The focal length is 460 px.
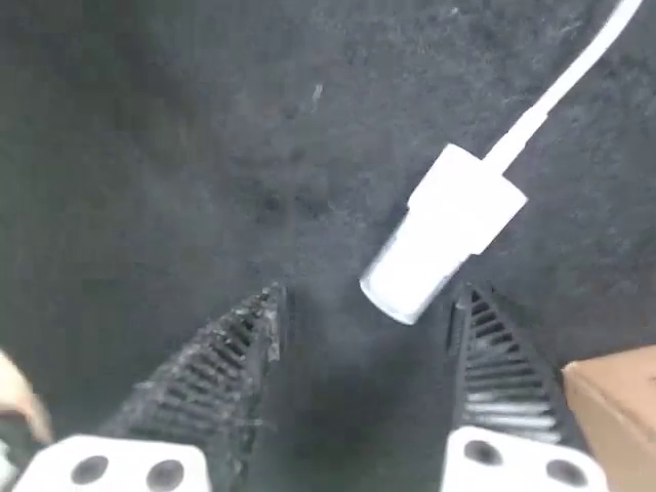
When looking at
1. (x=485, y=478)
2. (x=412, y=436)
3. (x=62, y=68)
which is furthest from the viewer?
(x=412, y=436)

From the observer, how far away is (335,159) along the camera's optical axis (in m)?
0.123

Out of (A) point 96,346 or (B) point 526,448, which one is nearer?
(B) point 526,448

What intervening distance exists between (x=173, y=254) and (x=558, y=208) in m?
0.106

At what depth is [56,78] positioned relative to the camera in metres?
0.115

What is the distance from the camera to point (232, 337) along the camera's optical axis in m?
0.109

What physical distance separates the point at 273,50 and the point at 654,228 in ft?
0.379

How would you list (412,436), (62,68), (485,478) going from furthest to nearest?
(412,436)
(62,68)
(485,478)

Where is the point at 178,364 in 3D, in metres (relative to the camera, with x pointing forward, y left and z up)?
(0.097, 0.030, -0.026)

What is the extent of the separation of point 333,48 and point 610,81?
0.239ft

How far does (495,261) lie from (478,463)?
0.068 meters

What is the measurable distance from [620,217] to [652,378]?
44 mm

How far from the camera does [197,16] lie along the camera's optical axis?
11.3 centimetres

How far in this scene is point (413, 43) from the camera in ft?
0.384

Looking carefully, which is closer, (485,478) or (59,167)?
(485,478)

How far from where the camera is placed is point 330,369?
0.452 ft

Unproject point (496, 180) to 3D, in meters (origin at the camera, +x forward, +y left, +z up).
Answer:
(0.118, -0.044, 0.015)

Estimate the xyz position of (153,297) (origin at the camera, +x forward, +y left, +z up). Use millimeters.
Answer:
(130, 47, -16)

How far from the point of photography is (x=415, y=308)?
123 mm

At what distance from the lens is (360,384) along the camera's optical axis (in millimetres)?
139

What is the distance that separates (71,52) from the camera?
114mm

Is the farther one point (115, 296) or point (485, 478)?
point (115, 296)
